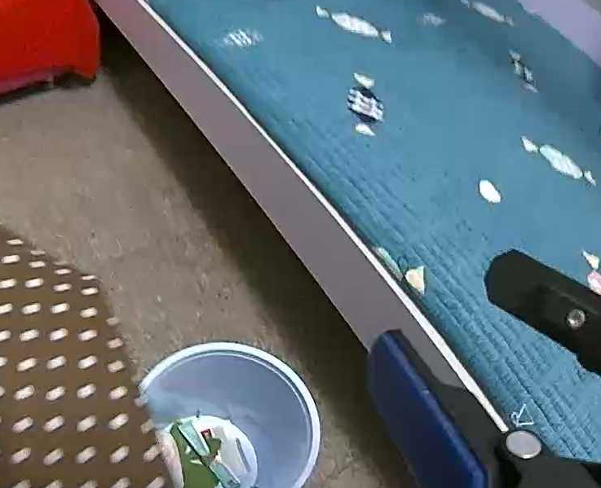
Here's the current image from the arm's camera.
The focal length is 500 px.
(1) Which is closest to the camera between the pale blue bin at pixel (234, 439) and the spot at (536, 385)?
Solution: the spot at (536, 385)
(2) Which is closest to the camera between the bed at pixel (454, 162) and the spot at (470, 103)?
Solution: the bed at pixel (454, 162)
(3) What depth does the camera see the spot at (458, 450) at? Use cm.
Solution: 8.0 centimetres
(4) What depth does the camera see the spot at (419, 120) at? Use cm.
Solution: 82.1 centimetres
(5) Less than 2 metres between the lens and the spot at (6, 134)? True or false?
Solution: true
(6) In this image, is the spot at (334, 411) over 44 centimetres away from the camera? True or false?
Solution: true
